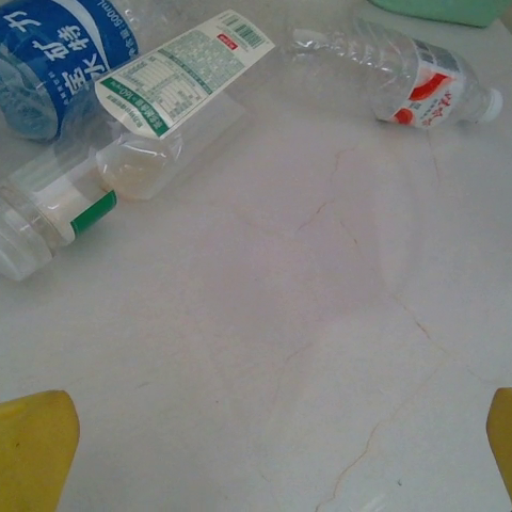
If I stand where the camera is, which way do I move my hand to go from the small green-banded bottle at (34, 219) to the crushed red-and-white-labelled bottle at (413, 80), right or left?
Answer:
right
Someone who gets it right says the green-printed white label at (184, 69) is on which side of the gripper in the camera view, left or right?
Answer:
left
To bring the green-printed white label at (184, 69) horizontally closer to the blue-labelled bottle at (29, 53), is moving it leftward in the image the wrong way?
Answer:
no
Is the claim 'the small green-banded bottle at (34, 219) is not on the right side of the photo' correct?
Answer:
yes
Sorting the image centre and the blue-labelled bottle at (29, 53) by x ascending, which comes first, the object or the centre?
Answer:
the object
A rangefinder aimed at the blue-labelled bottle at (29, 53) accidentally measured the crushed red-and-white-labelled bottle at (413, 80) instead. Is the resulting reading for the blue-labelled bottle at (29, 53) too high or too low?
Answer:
too high
